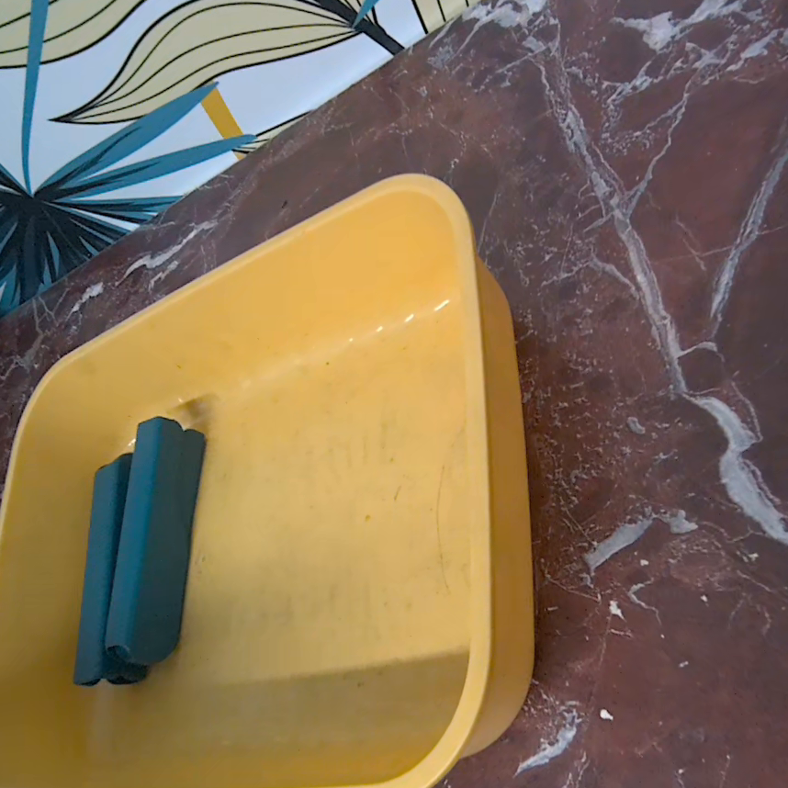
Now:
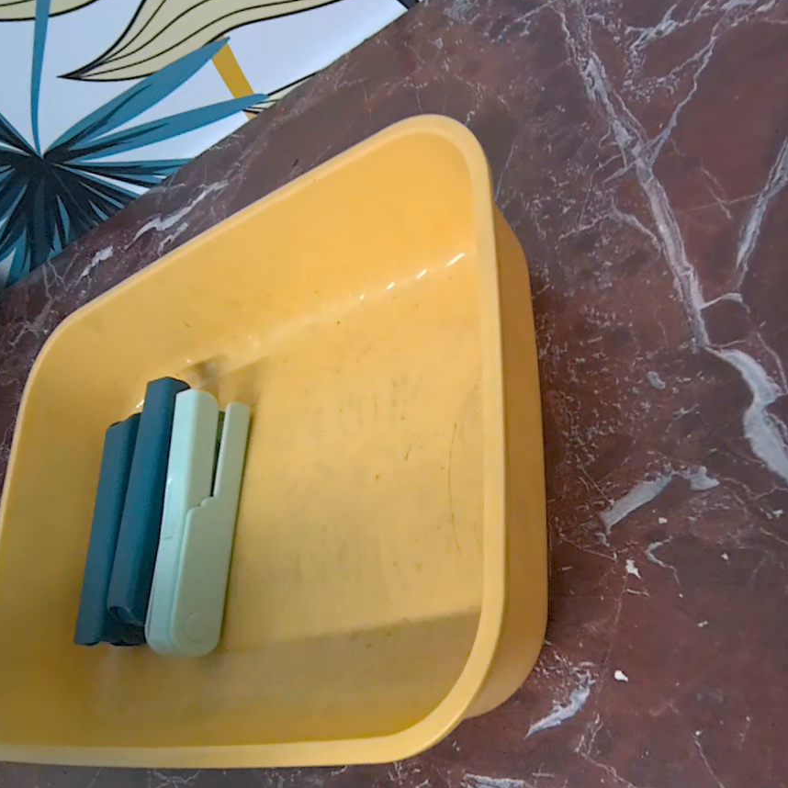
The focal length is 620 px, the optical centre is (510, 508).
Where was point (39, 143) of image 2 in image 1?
[29, 183]
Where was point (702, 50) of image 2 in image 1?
[675, 106]
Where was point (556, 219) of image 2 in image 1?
[538, 266]
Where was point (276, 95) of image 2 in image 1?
[265, 135]
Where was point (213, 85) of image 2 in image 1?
[202, 127]
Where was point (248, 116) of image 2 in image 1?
[237, 156]
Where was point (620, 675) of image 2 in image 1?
[605, 714]
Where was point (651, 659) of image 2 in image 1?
[635, 699]
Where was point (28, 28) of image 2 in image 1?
[19, 74]
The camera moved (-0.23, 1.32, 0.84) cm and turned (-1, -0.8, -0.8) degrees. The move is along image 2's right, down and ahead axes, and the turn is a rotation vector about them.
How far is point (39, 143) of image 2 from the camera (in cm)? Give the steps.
In image 1: (29, 183)
Lens distortion: small, but non-square pixels can throw off triangulation
Depth by eye ≈ 52.9 cm
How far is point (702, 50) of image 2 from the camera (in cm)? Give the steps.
In image 1: (675, 106)
Lens distortion: small, but non-square pixels can throw off triangulation
Depth by eye ≈ 29.2 cm
